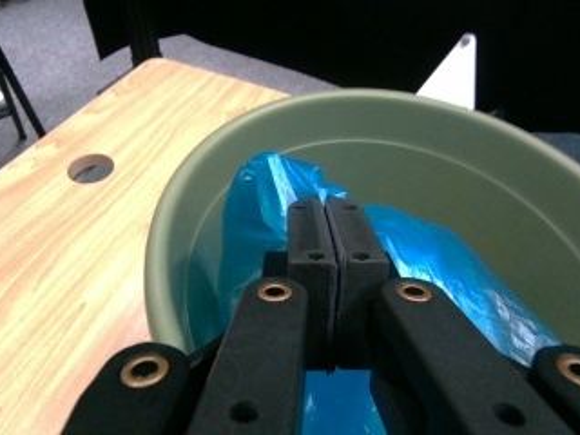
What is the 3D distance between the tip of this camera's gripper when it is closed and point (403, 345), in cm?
5.4

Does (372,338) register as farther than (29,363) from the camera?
No

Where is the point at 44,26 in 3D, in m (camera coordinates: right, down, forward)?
(-1.188, -0.925, 1.873)

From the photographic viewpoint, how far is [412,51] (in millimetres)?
1211

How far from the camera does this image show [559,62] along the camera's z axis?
3.546ft

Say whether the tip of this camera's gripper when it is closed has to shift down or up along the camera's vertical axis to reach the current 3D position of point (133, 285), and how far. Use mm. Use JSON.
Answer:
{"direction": "down", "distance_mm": 54}

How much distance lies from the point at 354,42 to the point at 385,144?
115.2cm

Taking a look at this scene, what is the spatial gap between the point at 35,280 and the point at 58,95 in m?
1.47

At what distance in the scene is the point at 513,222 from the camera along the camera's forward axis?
226 mm

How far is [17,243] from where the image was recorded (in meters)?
0.37

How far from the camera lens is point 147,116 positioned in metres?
0.51

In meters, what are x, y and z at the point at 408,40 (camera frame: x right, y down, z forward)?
(0.359, -0.536, 1.193)

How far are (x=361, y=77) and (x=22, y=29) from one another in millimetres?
1640

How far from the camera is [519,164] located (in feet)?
0.72

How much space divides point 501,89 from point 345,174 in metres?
1.17

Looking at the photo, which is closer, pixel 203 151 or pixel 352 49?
pixel 203 151

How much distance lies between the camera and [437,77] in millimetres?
287

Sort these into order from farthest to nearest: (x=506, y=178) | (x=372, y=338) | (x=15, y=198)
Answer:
(x=15, y=198)
(x=506, y=178)
(x=372, y=338)

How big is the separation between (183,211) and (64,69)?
1846mm

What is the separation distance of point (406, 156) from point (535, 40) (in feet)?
3.62

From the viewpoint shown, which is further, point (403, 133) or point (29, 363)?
point (29, 363)

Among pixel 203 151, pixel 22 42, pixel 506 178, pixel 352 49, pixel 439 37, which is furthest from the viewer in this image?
pixel 22 42

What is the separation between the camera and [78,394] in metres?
0.29

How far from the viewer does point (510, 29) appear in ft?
3.53

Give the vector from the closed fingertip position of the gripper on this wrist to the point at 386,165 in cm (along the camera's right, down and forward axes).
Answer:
(5.4, -4.0, 13.8)

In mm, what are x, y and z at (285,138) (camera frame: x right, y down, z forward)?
(-3, -45, 225)

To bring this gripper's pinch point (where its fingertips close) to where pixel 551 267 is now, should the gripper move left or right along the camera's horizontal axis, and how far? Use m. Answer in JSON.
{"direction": "right", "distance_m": 0.129}
